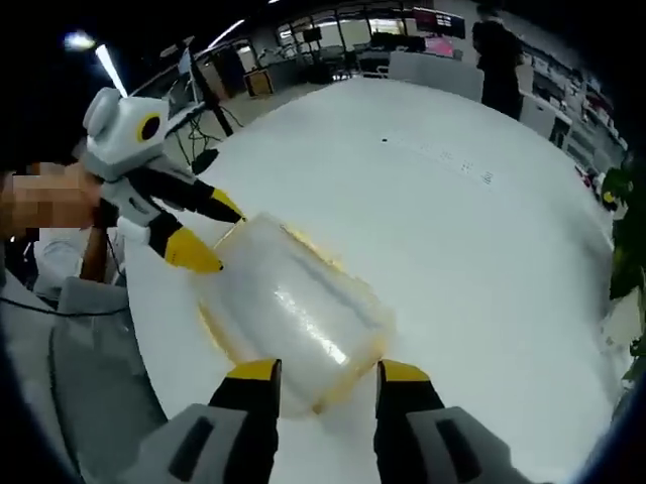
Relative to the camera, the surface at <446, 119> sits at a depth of 400 millimetres.
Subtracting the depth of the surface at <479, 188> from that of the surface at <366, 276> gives -36 millimetres.
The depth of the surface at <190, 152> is 2263 millimetres.
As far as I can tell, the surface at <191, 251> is 140 millimetres from the camera.
